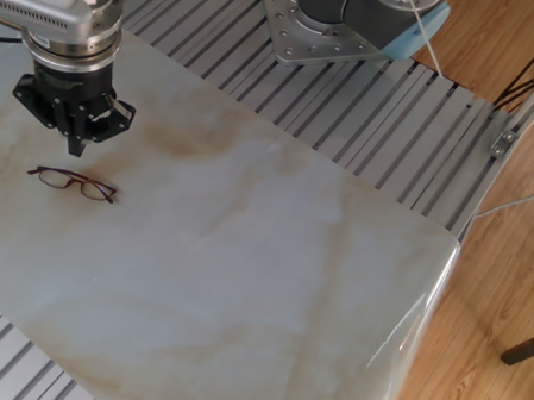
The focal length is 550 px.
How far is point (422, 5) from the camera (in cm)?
82.5
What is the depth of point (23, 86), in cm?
57.5
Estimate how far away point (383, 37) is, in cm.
88.7
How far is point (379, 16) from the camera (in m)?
0.86
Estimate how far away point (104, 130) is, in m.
0.59
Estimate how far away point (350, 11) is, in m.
0.91
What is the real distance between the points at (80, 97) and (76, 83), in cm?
1.8
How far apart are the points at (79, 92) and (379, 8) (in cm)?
54.1
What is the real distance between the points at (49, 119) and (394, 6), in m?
0.55
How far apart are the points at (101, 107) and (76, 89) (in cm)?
5.0
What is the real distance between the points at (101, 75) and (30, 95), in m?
0.10
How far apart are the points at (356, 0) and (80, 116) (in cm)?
54.2
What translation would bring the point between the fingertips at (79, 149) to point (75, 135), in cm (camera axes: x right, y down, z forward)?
0.3, -1.4, -2.8
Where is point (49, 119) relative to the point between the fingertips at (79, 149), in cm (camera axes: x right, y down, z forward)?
-1.9, -2.9, -5.4
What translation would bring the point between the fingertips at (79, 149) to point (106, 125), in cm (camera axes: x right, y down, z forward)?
4.5, -2.1, -6.4
